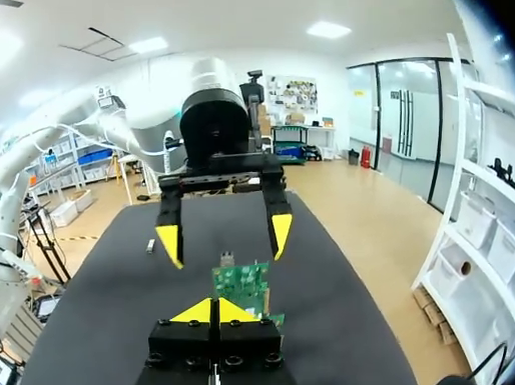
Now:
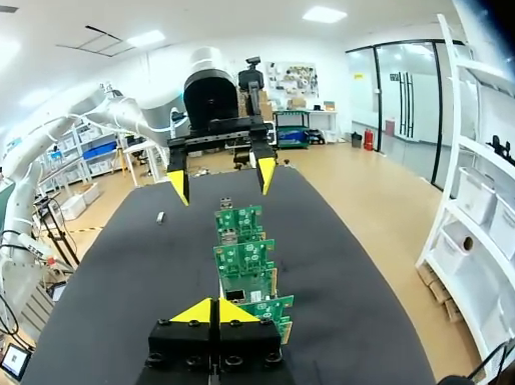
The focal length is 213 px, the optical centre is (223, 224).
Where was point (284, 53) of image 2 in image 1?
[285, 67]
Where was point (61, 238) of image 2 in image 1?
[50, 248]
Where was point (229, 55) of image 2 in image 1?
[233, 67]
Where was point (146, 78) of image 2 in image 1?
[146, 86]
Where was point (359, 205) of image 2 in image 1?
[355, 225]
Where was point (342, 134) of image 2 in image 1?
[339, 151]
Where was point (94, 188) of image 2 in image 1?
[87, 195]
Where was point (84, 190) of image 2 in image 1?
[77, 197]
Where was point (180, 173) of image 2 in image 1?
[173, 228]
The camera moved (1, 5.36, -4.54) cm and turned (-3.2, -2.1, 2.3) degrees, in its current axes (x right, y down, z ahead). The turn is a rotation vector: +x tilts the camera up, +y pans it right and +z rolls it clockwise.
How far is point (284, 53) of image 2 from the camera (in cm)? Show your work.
In image 1: (285, 67)
Lens distortion: too large to triangulate
Depth by eye ≈ 312.0 cm
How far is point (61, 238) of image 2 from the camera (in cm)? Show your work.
In image 1: (50, 248)
Lens distortion: too large to triangulate
Depth by eye ≈ 130.3 cm
